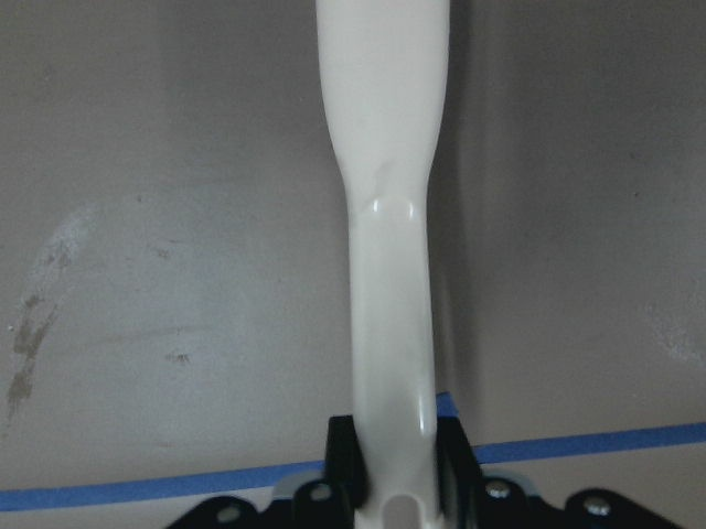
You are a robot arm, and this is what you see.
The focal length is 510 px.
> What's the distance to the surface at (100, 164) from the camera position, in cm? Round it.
Approximately 20 cm.
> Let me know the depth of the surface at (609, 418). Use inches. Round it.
Approximately 9 in.
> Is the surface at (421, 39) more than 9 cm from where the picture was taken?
Yes.
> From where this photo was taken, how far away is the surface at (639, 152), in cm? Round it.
Approximately 21 cm.
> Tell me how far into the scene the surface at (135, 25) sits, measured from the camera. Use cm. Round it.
Approximately 19 cm.
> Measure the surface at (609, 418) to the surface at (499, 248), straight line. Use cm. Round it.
Approximately 9 cm.
